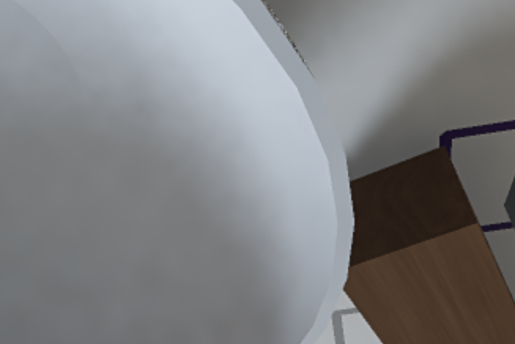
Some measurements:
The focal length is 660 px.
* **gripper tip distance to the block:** 96 millimeters
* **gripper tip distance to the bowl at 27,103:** 73 millimeters
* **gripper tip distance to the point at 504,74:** 93 millimeters
